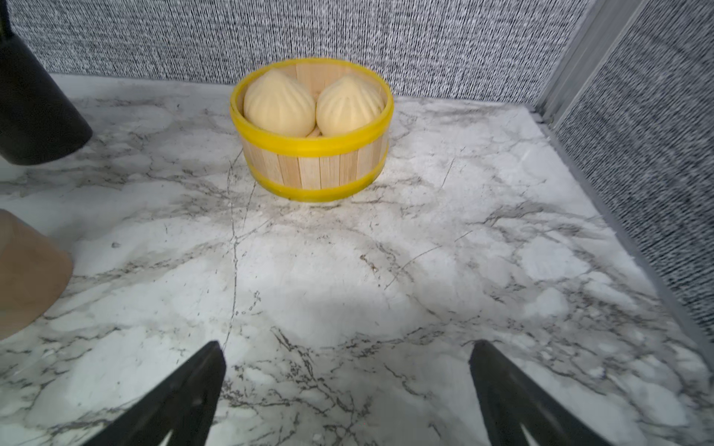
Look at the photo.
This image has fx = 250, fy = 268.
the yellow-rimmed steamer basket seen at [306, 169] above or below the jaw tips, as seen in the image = above
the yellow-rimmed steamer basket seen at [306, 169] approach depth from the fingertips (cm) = 14.7
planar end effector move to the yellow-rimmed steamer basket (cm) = left by 3.8 and up by 2.6
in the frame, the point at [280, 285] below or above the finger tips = above
